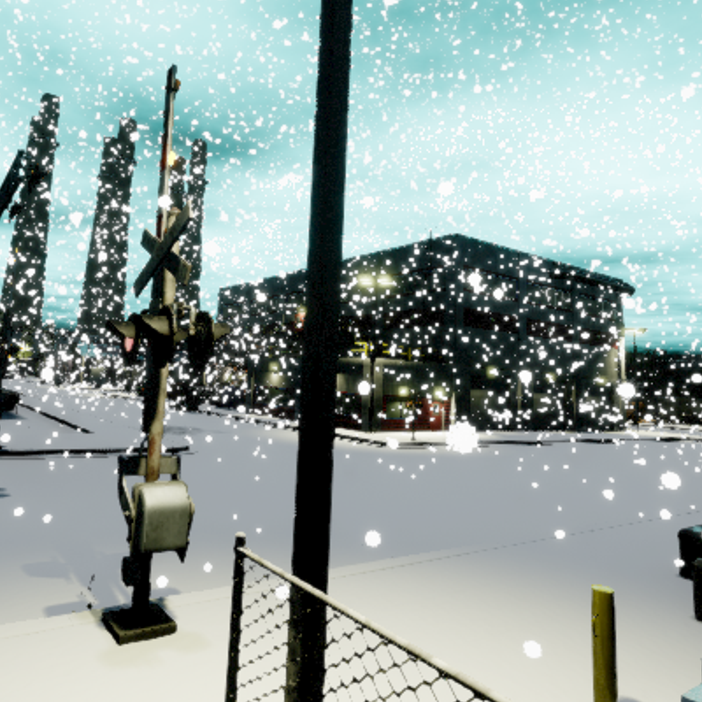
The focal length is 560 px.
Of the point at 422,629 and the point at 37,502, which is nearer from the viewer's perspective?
the point at 422,629

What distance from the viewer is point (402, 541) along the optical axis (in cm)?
1286

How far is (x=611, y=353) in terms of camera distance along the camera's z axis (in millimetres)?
57794

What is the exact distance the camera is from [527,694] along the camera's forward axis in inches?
250

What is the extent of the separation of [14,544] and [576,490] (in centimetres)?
1818

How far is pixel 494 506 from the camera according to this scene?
57.6 ft

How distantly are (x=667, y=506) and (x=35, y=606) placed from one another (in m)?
18.8

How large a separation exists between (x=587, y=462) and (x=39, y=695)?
1171 inches

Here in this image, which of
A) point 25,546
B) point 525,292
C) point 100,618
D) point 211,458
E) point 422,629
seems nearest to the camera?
point 100,618

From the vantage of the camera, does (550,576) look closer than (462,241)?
Yes

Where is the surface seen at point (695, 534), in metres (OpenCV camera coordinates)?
(5.93, 3.11, 10.85)

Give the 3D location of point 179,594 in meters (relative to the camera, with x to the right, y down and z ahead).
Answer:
(-2.66, 3.67, 8.76)

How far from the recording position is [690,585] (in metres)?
10.6

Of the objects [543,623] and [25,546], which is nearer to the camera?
[543,623]

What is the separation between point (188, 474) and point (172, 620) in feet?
41.2

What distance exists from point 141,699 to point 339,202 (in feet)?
16.3

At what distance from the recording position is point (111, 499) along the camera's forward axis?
14586mm

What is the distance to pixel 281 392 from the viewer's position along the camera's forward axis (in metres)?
46.8

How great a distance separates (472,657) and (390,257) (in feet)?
144

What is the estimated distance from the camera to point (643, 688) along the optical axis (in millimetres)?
6728

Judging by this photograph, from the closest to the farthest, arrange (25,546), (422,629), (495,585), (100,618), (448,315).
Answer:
(100,618) → (422,629) → (495,585) → (25,546) → (448,315)

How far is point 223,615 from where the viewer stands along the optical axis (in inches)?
295

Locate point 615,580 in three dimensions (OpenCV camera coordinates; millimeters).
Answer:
(4412, 3816, 10510)
